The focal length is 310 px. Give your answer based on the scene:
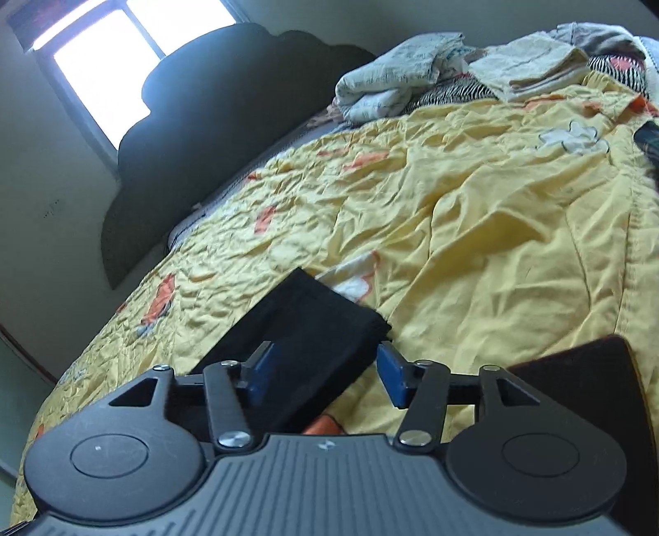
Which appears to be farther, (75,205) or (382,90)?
(75,205)

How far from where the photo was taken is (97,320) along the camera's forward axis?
1306mm

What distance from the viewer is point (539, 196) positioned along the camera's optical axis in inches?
6.93

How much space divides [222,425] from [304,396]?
11.8 cm

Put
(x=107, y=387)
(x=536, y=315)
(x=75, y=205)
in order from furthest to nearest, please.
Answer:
(x=75, y=205) → (x=107, y=387) → (x=536, y=315)

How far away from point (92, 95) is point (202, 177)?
2.749 ft

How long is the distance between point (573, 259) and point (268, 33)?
74.79 inches

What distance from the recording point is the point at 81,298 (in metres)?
1.24

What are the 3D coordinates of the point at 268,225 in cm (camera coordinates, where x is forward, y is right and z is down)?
(47.0, -8.9, -8.1)

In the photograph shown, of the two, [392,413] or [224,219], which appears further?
[224,219]

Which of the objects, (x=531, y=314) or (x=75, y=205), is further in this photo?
(x=75, y=205)

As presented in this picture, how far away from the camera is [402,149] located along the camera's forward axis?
394 millimetres

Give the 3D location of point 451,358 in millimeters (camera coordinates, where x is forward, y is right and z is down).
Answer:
(155, 68, 44)

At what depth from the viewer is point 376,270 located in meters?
0.24

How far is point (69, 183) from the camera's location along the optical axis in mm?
1100

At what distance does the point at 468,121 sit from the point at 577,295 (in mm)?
347

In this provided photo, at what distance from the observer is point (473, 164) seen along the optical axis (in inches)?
9.85

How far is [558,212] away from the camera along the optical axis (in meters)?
0.17

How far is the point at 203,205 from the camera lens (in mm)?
1310

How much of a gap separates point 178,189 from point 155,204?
13.6 cm

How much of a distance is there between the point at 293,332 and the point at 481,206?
167 millimetres

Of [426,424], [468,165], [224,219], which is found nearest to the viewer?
[426,424]

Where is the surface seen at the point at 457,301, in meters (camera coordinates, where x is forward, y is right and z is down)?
(0.178, 0.081, 0.014)
